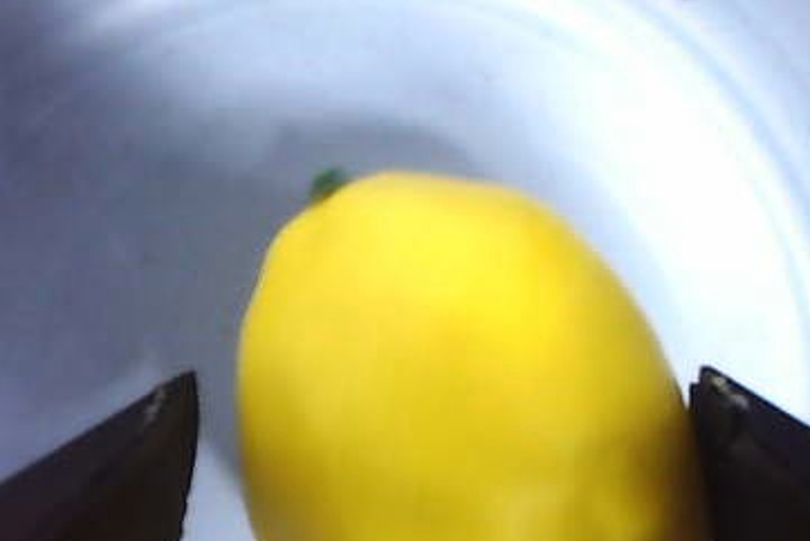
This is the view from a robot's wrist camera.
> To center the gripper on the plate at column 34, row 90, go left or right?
left
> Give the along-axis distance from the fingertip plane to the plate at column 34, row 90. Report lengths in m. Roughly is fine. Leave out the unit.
0.06
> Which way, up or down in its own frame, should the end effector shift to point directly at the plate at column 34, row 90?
up
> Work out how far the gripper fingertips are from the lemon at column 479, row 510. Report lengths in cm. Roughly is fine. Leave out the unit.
2
